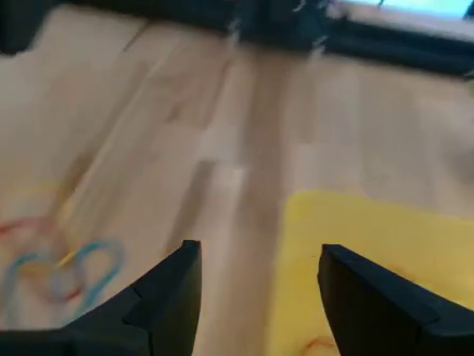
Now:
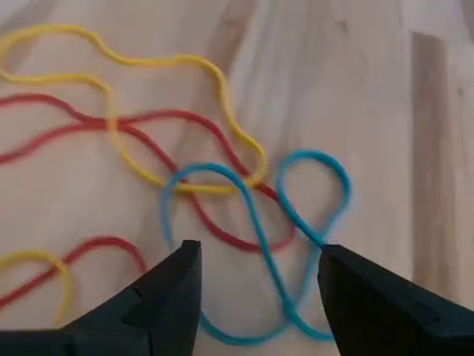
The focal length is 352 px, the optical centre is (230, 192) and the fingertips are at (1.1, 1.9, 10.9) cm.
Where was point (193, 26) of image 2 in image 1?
[58, 163]
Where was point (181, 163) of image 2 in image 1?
[26, 254]
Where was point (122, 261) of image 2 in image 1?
out of view
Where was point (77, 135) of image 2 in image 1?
out of view
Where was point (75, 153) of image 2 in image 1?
out of view
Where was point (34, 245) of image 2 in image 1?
out of view
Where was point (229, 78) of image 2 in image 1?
[72, 196]
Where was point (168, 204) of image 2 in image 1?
[13, 278]
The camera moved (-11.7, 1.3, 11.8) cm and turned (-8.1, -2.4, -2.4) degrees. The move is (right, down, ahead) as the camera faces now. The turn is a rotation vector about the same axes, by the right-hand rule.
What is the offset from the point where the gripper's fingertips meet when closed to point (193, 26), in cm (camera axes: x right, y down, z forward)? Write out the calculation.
Match in image 1: (58, 163)
Lens distortion: small
Corrected for the turn = (58, 163) rotated by (8.1, 2.4, 2.4) degrees = (75, 106)
Disparity in x = 75 - 193 = -118 px
Pixels from centre = 75 - 230 = -155 px
Depth = (focal length × move right - pixels from centre × move ahead) / disparity = (352 × (-11.7) - (-155) × 11.8) / (-118) = (-4118.4 - (-1829)) / (-118) = -2289.4 / (-118) = 19.4 cm
Right of the camera = (x - centre x) × depth / focal length = (193 - 230) × 19.4 / 352 = -2.0 cm
Down from the camera = (y - centre y) × depth / focal length = (26 - 192) × 19.4 / 352 = -9.1 cm
From the fingertips = (right, down, depth) - fingertips = (-2.0, -9.1, 19.4) - (1.1, 1.9, 10.9) = (-3.1, -11.0, 8.5) cm
Would closing now pinch that exact spot? no
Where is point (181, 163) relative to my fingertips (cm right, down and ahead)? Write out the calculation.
Match in image 1: (26, 254)
Lens distortion: small
Corrected for the turn = (26, 254) rotated by (8.1, 2.4, 2.4) degrees = (46, 195)
Disparity in x = 46 - 181 = -135 px
Pixels from centre = 46 - 230 = -184 px
Depth = (focal length × move right - pixels from centre × move ahead) / disparity = (352 × (-11.7) - (-184) × 11.8) / (-135) = (-4118.4 - (-2171.2)) / (-135) = -1947.2 / (-135) = 14.4 cm
Right of the camera = (x - centre x) × depth / focal length = (181 - 230) × 14.4 / 352 = -2.0 cm
Down from the camera = (y - centre y) × depth / focal length = (163 - 192) × 14.4 / 352 = -1.2 cm
From the fingertips = (right, down, depth) - fingertips = (-2.0, -1.2, 14.4) - (1.1, 1.9, 10.9) = (-3.1, -3.1, 3.5) cm
Would closing now pinch that exact spot? no
